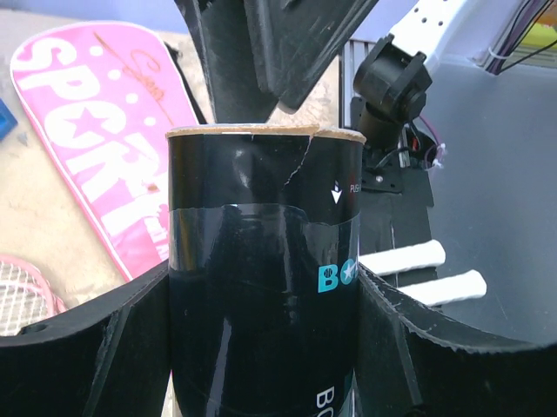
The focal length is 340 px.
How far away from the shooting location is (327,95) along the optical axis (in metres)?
0.59

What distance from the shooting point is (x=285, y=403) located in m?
0.10

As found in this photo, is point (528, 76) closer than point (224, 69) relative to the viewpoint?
No

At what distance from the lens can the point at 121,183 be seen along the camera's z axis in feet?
1.37

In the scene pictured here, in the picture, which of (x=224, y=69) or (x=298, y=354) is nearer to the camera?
(x=298, y=354)

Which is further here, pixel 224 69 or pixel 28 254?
pixel 28 254

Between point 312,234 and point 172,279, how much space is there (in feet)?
0.16

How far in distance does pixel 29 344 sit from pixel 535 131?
2.333ft

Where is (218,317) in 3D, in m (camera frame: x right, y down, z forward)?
(-0.019, 0.030, 0.096)

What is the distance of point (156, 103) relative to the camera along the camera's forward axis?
0.52m

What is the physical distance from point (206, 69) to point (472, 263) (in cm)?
39.9

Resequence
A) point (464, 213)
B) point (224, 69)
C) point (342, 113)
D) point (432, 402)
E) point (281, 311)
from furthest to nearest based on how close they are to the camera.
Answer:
point (342, 113)
point (464, 213)
point (224, 69)
point (281, 311)
point (432, 402)

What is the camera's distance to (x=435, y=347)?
63 mm

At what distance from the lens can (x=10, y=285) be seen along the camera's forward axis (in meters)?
0.35

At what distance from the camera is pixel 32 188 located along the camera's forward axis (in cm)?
42.7

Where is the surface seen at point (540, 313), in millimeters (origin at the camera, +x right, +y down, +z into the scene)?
(292, 116, 382)

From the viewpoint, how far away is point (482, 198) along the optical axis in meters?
0.47

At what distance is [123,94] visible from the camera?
52.3cm

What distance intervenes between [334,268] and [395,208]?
376mm

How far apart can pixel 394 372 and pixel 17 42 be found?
798 millimetres

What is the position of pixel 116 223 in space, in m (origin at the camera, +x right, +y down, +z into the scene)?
(-0.188, 0.014, 0.378)

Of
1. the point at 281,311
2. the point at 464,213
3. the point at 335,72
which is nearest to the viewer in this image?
the point at 281,311

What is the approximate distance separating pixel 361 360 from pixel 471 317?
1.080ft
